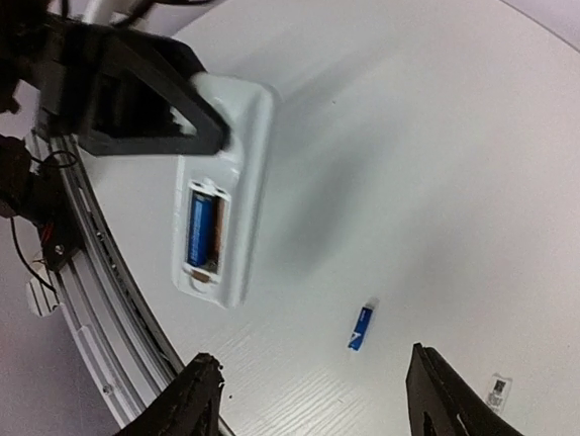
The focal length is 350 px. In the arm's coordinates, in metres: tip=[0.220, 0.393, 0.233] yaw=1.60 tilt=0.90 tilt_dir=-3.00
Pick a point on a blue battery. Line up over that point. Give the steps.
Blue battery: pixel (200, 228)
Going straight down, the gripper lands at: (351, 351)
Gap right in the picture ≈ -0.068 m
Gap up in the picture ≈ 0.067 m
Picture right, in the arm's axes = (cos(yaw), sin(yaw)) = (cos(1.60), sin(1.60)) = (-0.029, 1.000)
Picture up, in the arm's axes = (-sin(yaw), cos(yaw)) = (-1.000, -0.029)
Move = gap right · picture right + gap up · picture up = -0.068 · (-0.029, 1.000) + 0.067 · (-1.000, -0.029) = (-0.065, -0.070) m
New position = tip + move = (0.220, 0.393) + (-0.065, -0.070) = (0.155, 0.323) m
Length of the move = √((-0.065)² + (-0.070)²) = 0.096 m
Already lined up (within 0.02 m)? 0.096 ≥ 0.02, so no
